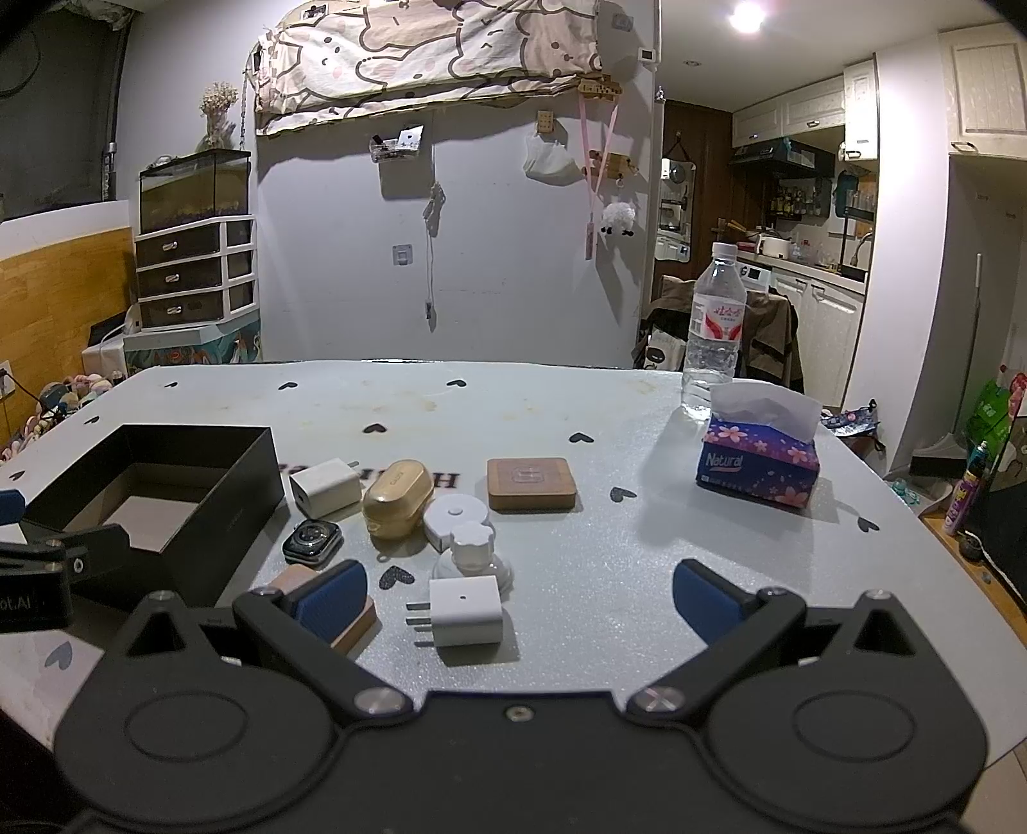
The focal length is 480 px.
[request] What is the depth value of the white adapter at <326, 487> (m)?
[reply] 0.369 m
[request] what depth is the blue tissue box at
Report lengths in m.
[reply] 0.402 m
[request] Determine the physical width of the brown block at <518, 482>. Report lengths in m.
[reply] 0.075 m
